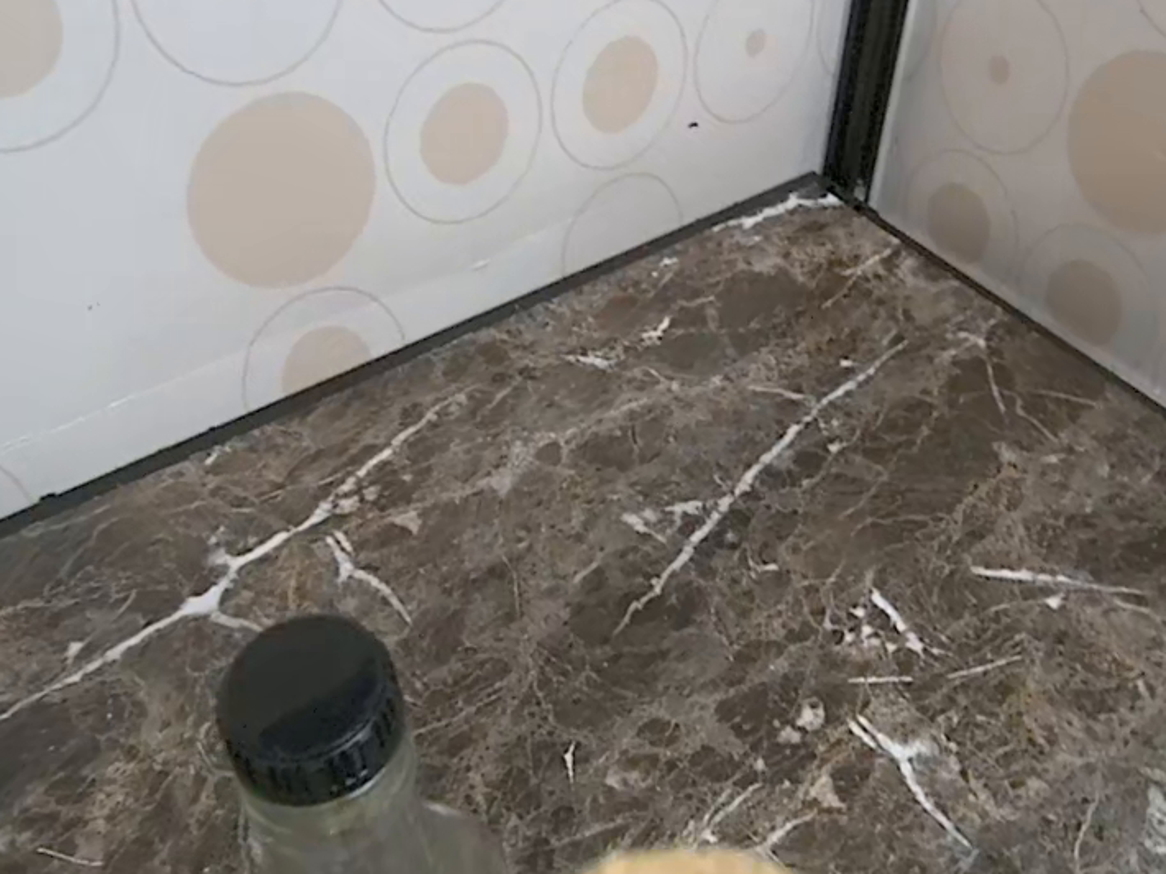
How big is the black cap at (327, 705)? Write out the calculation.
True size ~ 2.8 cm
Edges: (220, 733), (400, 686)
Size in pixels = sqrt((400 - 220)**2 + (733 - 686)**2) = 186 px
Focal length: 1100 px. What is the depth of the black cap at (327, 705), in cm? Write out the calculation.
Depth = focal length * true size / size in pixels = 1100 * 2.8 / 186 = 16.6 cm
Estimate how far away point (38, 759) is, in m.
0.467
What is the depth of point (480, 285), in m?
0.709
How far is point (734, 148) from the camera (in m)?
0.789
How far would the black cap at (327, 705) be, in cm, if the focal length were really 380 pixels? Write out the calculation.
Depth = focal length * true size / size in pixels = 380 * 2.8 / 186 = 5.7 cm
